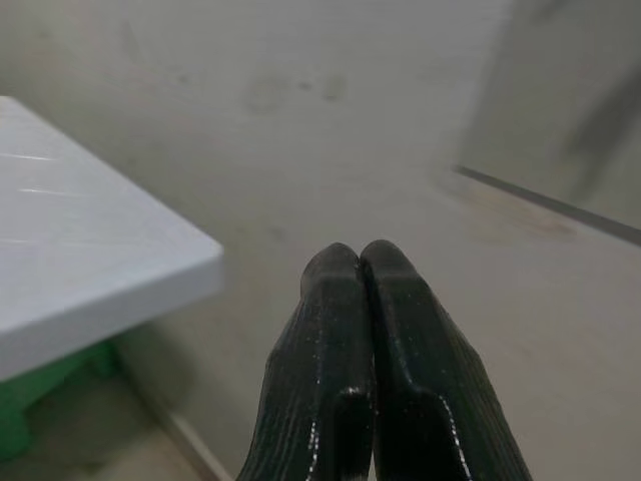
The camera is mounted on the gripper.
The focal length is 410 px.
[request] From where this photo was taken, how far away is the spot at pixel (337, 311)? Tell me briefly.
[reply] Estimated at 2.7 inches.
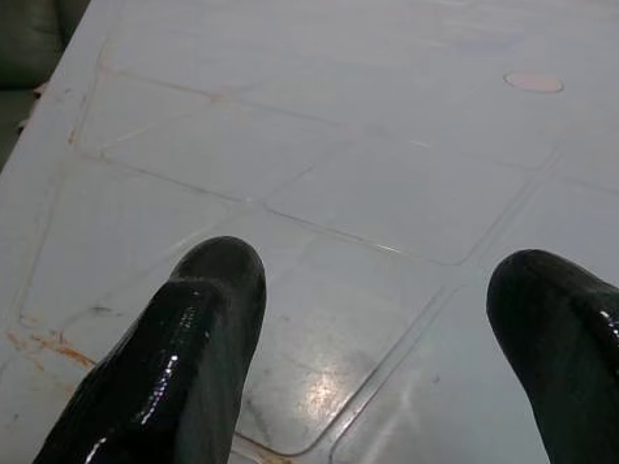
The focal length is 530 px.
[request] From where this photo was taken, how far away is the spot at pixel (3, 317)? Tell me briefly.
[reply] Estimated at 8.0 inches.
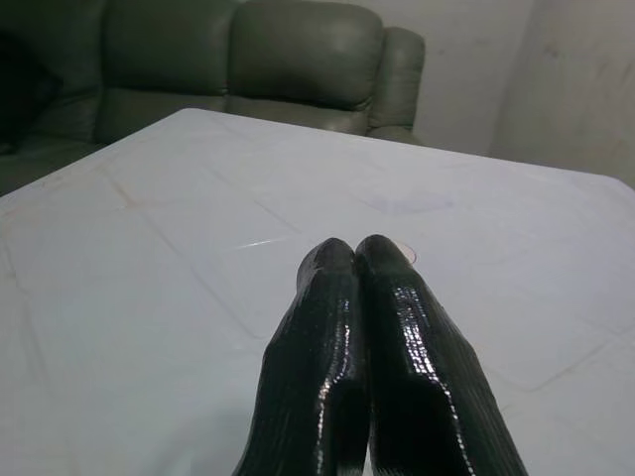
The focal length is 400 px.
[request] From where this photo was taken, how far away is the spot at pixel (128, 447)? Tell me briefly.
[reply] Estimated at 7.2 inches.
